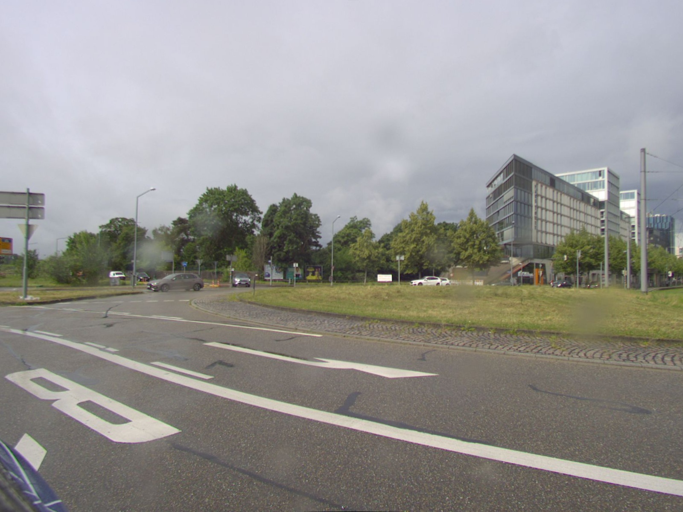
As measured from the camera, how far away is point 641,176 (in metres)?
24.4

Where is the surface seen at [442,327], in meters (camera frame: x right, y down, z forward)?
(2.39, 1.65, 10.01)

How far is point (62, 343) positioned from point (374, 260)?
57942 millimetres

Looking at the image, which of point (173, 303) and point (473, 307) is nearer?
point (473, 307)

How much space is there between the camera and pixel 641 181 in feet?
80.2

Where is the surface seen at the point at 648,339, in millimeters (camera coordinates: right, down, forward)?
(5915, 1561, 8014)

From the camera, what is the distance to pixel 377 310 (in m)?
14.3

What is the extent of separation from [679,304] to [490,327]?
1323cm

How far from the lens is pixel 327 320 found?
12328mm

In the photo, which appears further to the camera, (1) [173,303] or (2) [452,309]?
(1) [173,303]

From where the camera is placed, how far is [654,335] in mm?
8206

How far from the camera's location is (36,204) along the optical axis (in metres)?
20.1

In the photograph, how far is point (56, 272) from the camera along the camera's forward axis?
47.3 metres

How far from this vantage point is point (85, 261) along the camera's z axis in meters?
50.2

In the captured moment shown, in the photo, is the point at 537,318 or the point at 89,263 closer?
the point at 537,318

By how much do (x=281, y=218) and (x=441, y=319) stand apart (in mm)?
68046

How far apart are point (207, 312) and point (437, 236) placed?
5684cm

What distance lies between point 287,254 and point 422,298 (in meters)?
58.8

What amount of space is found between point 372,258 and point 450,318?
178 ft

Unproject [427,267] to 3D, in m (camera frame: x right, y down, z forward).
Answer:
(13.41, 1.76, 66.11)

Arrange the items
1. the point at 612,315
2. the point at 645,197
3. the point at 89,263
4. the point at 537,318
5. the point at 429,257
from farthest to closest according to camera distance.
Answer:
1. the point at 429,257
2. the point at 89,263
3. the point at 645,197
4. the point at 612,315
5. the point at 537,318

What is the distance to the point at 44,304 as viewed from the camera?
19.6 meters

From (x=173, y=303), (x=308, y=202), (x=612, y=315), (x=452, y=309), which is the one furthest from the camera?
(x=308, y=202)
